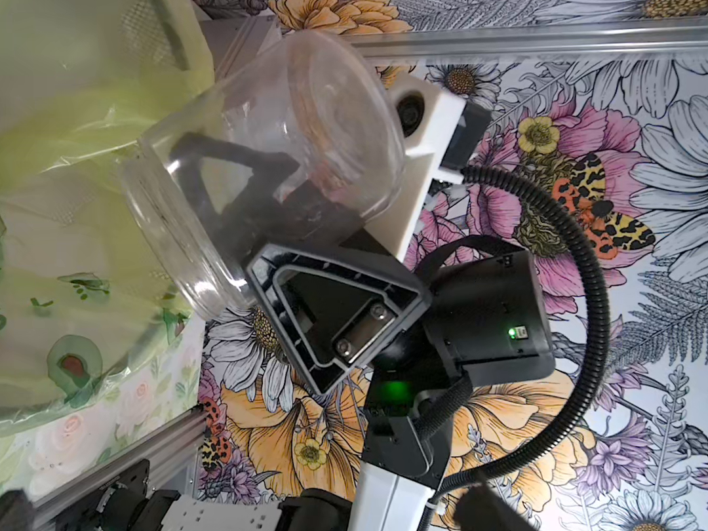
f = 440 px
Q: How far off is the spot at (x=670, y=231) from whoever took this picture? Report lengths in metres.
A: 0.817 metres
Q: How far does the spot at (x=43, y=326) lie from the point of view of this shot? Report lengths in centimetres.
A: 21.3 centimetres
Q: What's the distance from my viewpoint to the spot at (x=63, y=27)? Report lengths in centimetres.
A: 21.9 centimetres
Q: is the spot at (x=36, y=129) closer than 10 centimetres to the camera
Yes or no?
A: No
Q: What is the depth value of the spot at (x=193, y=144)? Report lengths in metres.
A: 0.158 metres
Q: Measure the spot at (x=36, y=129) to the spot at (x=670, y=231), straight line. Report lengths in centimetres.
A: 88.4 centimetres
